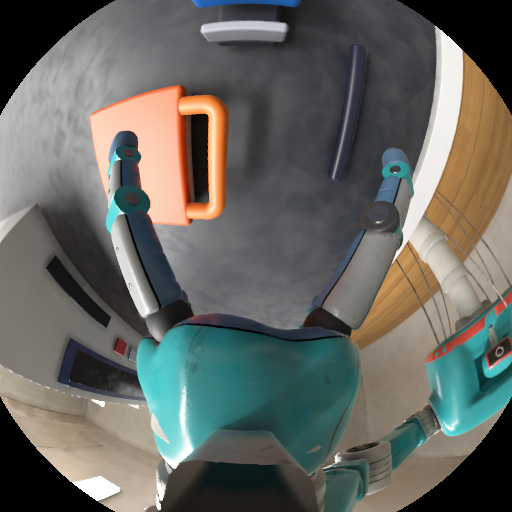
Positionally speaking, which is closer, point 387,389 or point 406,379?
point 406,379

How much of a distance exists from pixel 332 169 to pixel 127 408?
20.027 ft

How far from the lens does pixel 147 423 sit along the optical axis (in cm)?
244.4

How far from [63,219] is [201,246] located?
33.0 cm

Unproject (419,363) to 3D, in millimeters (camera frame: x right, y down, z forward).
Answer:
(3325, 2186, 1970)

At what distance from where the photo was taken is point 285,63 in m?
0.088

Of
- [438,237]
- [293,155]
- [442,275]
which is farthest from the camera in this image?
[438,237]

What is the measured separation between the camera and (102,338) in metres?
0.400

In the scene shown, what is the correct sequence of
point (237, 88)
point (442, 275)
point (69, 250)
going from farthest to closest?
point (442, 275) → point (69, 250) → point (237, 88)

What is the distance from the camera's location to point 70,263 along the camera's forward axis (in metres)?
0.294

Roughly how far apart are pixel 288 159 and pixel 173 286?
0.548 feet

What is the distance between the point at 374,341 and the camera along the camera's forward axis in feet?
12.047

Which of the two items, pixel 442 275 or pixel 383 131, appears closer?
pixel 383 131

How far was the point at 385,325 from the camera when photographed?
2818mm

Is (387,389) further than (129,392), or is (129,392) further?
(387,389)

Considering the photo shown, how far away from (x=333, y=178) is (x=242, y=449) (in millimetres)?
196

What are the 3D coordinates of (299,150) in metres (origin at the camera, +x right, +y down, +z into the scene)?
(0.044, -0.107, 0.153)

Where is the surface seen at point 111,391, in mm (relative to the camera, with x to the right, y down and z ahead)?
(-538, 504, 352)

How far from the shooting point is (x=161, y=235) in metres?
0.236

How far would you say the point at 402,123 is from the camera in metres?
0.107

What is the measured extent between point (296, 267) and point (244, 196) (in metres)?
0.143

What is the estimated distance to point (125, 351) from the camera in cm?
51.7

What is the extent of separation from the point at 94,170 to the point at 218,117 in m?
0.207
